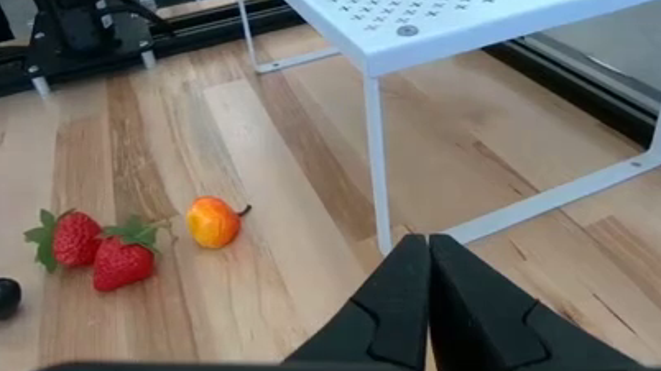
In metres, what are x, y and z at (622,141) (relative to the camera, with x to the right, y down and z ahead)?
(0.219, -0.033, 0.378)

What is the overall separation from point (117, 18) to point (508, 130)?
465 millimetres

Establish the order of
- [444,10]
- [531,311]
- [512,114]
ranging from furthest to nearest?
[512,114], [444,10], [531,311]

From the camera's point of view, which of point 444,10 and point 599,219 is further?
point 599,219

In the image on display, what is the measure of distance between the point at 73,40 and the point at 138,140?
178mm

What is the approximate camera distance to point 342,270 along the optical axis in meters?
0.316

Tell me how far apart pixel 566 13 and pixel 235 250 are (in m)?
0.234

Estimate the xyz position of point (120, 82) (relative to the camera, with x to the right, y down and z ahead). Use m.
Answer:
(-0.214, -0.107, 0.564)

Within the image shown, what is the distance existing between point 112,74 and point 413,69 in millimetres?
319

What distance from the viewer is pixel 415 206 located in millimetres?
352

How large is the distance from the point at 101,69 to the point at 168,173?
226mm

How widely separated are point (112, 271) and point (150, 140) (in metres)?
0.172

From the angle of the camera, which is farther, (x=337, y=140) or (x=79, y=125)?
(x=79, y=125)

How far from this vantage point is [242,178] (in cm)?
40.3

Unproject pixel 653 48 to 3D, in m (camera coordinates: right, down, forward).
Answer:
(1.500, -0.637, 2.307)

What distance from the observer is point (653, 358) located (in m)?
0.241

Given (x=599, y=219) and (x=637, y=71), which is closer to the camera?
(x=599, y=219)

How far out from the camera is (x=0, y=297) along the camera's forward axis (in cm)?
31.2

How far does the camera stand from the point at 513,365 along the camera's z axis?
57 mm

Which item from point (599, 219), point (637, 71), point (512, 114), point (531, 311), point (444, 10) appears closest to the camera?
point (531, 311)

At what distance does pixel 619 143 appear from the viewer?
376 millimetres

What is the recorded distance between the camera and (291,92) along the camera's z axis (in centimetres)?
50.2

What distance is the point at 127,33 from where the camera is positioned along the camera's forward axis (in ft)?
1.957
